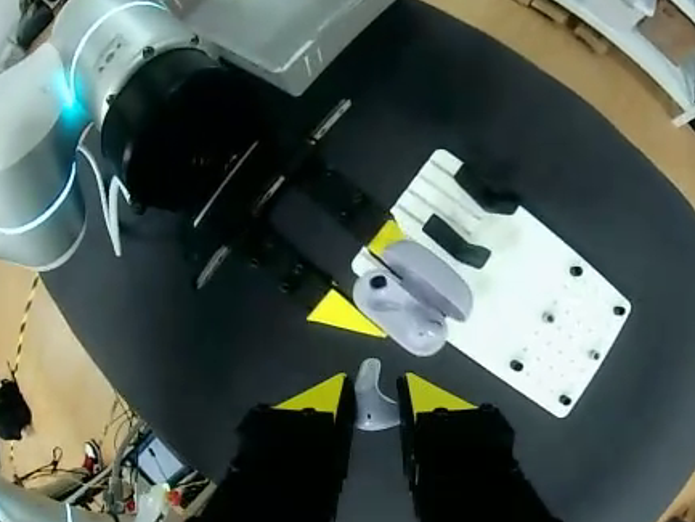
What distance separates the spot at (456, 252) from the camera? Around 307 mm.
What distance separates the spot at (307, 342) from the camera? Around 342 mm.
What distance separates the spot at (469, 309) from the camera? Around 140 mm.
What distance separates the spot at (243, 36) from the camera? Around 384 mm.
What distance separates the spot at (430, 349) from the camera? Around 148 mm.
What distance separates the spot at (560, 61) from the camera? Around 1066 mm.
